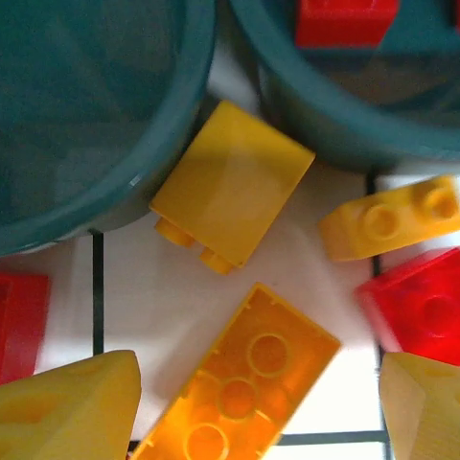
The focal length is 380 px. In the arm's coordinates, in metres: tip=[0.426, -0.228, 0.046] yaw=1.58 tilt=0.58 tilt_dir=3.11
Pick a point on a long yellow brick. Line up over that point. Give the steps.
Long yellow brick: at (237, 383)
Going straight down, the gripper lands at: (257, 353)
Error right in the image: about -0.006 m
Error up in the image: about -0.009 m
Image right, in the arm's axes = (cos(yaw), sin(yaw)) = (cos(1.58), sin(1.58)) = (-0.009, 1.000)
Image up, in the arm's axes = (-sin(yaw), cos(yaw)) = (-1.000, -0.009)
Move = error right * image right + error up * image up = -0.006 * (-0.009, 1.000) + (-0.009) * (-1.000, -0.009) = (0.009, -0.006) m
Target = tip + move = (0.426, -0.228) + (0.009, -0.006) = (0.435, -0.234) m
Distance to move = sqrt(0.009^2 + (-0.006)^2) = 0.011 m
Lined up before moving (within 0.02 m)? 0.011 < 0.02, so yes
